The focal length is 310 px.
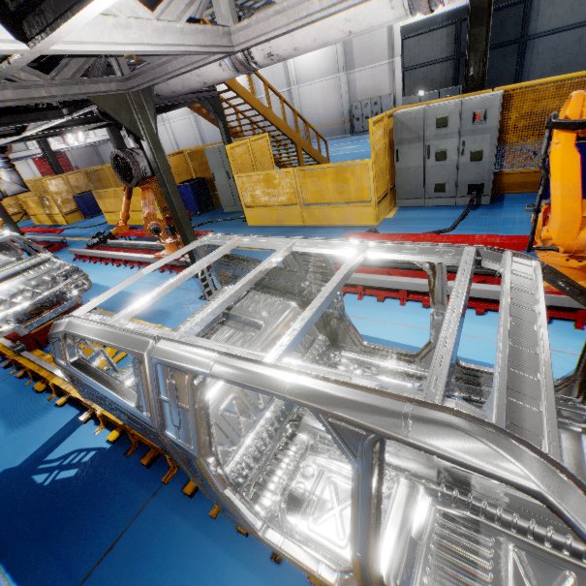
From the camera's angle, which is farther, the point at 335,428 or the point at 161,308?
the point at 161,308

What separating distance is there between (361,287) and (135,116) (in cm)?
411

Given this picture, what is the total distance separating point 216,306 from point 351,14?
9.49ft

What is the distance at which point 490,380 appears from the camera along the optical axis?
2561 mm

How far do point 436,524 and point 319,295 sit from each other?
5.47 feet

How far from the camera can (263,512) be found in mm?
2194

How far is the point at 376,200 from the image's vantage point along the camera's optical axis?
702cm

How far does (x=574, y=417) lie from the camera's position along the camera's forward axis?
228cm

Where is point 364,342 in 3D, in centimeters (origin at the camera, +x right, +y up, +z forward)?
(73, -50, 313)

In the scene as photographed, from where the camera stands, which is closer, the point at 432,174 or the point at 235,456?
the point at 235,456

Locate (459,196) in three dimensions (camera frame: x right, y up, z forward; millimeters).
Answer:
(3906, 2270, 7188)

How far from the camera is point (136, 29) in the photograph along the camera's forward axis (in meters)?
2.44

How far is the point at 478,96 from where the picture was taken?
6183 millimetres

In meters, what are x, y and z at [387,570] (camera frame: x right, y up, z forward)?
(0.55, -1.60, 1.80)

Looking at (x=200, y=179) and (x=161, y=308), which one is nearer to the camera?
(x=161, y=308)

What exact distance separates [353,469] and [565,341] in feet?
11.7

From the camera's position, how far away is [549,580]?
5.52 ft

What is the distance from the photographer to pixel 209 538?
8.22ft

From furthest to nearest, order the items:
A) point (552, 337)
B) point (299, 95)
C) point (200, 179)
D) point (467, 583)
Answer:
point (299, 95) > point (200, 179) > point (552, 337) > point (467, 583)

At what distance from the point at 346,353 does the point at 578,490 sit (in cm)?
241

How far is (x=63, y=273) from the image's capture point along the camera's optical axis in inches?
224

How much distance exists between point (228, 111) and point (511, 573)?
108 feet

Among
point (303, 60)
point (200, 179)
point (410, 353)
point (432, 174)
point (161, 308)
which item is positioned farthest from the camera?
point (303, 60)
